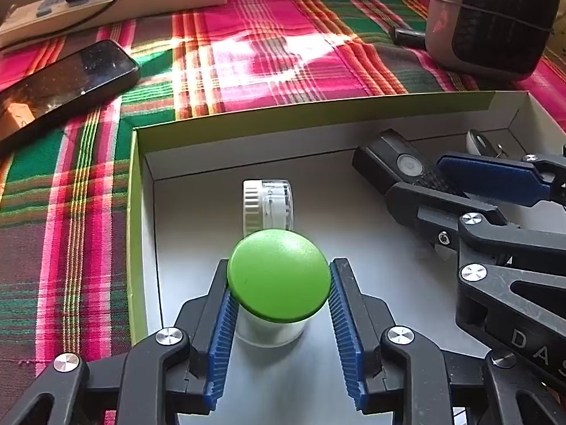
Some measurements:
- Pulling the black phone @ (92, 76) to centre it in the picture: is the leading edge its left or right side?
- Right
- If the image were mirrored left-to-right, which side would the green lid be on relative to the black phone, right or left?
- Left
